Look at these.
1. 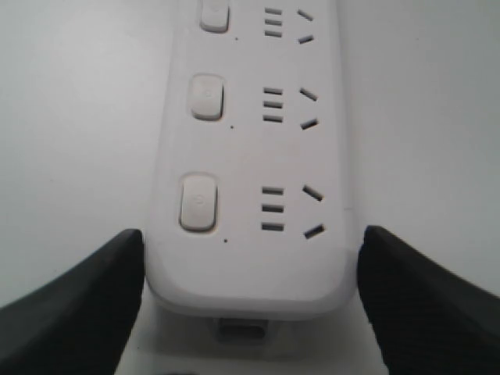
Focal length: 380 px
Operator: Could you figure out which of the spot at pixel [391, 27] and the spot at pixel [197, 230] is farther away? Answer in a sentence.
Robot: The spot at pixel [391, 27], it's more distant.
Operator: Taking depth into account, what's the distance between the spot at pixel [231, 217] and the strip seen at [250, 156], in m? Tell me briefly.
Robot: About 0.023 meters.
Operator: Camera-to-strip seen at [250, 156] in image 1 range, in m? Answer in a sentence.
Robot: It's 0.130 meters away.
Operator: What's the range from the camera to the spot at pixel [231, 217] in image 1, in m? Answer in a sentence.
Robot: The spot at pixel [231, 217] in image 1 sits about 0.119 meters away.
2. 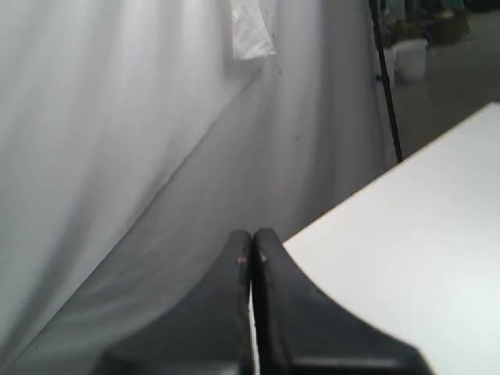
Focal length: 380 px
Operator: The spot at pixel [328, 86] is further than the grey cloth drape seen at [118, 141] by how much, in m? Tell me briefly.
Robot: Something like 0.402 meters.
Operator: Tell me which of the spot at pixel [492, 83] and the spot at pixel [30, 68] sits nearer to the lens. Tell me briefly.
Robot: Closer: the spot at pixel [30, 68]
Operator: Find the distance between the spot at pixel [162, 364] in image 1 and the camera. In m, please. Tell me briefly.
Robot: 0.135 meters or so.
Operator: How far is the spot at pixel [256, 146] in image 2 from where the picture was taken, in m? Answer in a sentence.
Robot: I'd estimate 1.310 meters.
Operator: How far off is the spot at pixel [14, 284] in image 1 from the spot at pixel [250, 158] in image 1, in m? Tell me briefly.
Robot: Close to 0.095 meters.
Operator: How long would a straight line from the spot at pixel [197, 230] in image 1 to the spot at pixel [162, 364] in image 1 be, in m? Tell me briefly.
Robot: Best guess: 0.054 meters.
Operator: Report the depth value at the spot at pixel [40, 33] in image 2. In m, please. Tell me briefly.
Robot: Somewhere near 0.876 meters.
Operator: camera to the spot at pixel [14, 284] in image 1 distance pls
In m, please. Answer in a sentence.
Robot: The depth is 0.137 meters.
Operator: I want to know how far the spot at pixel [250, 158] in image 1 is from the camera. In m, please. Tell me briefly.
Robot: Maybe 0.129 meters.
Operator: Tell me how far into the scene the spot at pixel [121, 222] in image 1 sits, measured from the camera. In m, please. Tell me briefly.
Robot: Somewhere near 0.152 meters.
